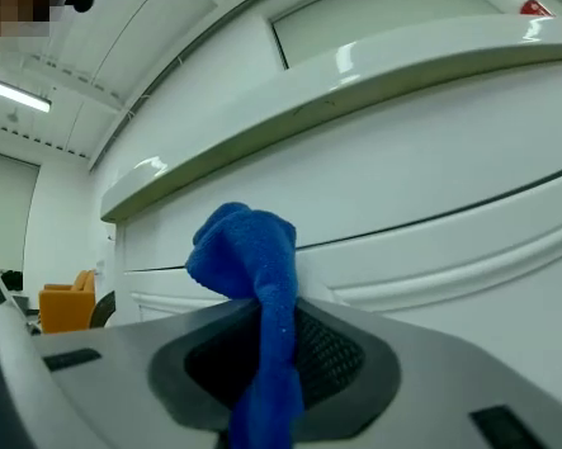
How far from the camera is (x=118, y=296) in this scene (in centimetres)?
27.5

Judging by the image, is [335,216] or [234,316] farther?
[335,216]

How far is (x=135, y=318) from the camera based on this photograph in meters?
0.240

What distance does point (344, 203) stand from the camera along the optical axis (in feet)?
0.418

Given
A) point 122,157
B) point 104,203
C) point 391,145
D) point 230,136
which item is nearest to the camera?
point 391,145

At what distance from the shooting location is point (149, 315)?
228 millimetres

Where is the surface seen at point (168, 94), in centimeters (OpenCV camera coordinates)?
(-116.0, -130.0, 150.8)

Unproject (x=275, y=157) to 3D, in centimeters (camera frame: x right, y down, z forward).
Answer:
(-0.4, -5.7, 15.7)

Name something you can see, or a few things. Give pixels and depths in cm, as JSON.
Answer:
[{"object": "cloth", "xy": [277, 310], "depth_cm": 9.9}]

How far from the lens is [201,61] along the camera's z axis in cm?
130.6

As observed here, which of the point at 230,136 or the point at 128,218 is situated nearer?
the point at 230,136

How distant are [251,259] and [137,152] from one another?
225.2 cm

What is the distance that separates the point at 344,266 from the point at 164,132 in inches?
71.52

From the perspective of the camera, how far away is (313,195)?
13.8 cm

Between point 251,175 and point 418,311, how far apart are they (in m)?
0.164

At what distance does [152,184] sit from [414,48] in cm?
28.6

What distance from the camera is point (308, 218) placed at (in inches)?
5.44

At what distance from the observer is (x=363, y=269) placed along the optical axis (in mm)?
118
